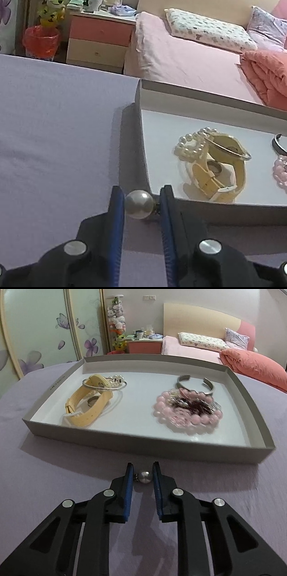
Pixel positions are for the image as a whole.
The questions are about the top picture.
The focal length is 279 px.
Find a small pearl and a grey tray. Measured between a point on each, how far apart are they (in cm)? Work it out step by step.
Small pearl: at (140, 204), depth: about 12.2 cm
Grey tray: at (280, 216), depth: about 24.3 cm
Offset across the image: about 14.8 cm
Depth offset = 24.3 - 12.2 = 12.1 cm
Distance = sqrt(offset across the image^2 + depth offset^2) = sqrt(14.8^2 + 12.1^2) = 19.1 cm
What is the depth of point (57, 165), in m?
0.262
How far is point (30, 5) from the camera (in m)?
1.917
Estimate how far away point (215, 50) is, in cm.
176.0
